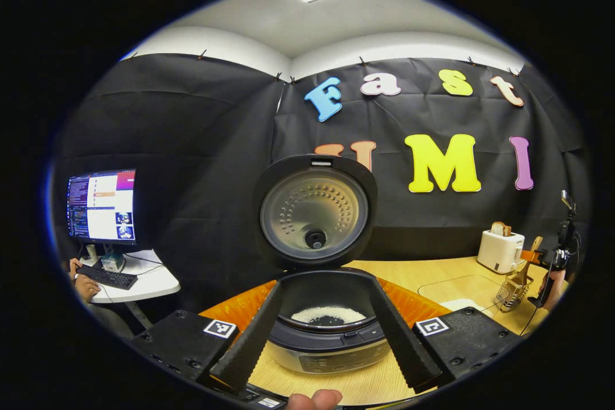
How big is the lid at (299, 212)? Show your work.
Physical size ≈ 20.8 cm
Edges: (255, 216), (375, 206)
Apparent size = √((375 - 255)² + (216 - 206)²) = 120 px
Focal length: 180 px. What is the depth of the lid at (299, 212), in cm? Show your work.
Distance = focal length × physical size / apparent size = 180 × 20.8 / 120 = 31.2 cm
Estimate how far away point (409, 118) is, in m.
0.67
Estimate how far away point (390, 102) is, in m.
0.71
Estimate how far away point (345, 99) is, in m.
0.82
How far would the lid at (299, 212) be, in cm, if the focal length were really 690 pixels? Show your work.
Distance = focal length × physical size / apparent size = 690 × 20.8 / 120 = 119.6 cm
